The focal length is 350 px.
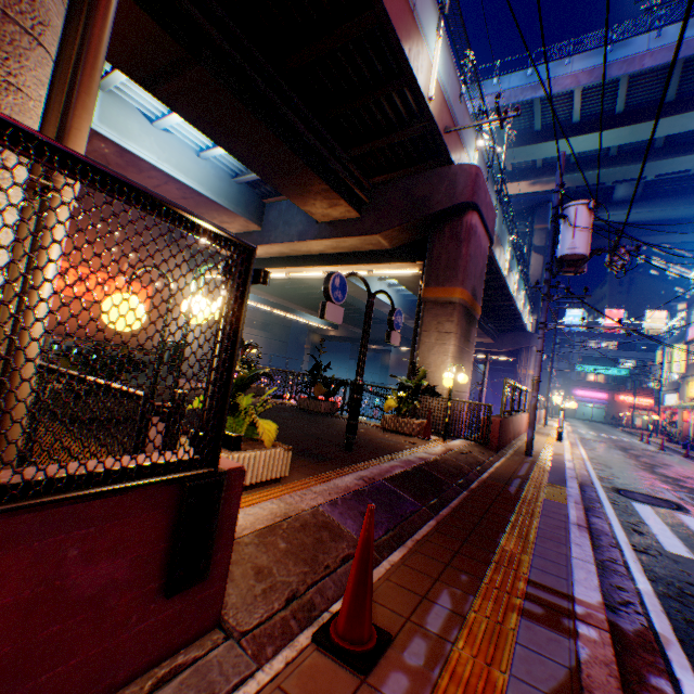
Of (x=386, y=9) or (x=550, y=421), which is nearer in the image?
(x=386, y=9)

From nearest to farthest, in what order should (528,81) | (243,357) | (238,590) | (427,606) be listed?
(238,590) < (427,606) < (243,357) < (528,81)

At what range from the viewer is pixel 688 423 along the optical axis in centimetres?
2834

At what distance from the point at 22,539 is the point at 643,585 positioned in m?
5.75

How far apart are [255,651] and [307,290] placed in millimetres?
33949

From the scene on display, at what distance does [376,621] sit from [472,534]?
222 cm

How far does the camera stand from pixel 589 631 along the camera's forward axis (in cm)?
268

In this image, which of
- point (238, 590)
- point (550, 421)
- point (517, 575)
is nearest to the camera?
point (238, 590)

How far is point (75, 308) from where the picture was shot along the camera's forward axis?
55.6 feet

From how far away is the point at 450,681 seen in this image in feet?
6.64

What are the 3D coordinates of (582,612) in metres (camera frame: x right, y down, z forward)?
(1.99, 2.24, 2.93)

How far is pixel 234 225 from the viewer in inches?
651

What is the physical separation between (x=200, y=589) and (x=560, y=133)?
37.2 m

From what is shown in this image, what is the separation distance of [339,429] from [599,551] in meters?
5.75

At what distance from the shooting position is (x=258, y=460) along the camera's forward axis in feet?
13.2

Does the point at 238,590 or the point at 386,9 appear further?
the point at 386,9

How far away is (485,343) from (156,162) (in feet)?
123

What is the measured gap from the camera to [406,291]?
29266 millimetres

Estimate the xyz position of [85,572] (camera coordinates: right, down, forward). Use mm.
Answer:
(-1112, 956, 1474)

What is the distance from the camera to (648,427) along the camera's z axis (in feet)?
107

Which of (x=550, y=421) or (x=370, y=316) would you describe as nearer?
(x=370, y=316)

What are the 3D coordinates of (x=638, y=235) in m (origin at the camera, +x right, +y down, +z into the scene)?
(36.79, -14.04, 43.84)

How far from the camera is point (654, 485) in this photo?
10.3 m
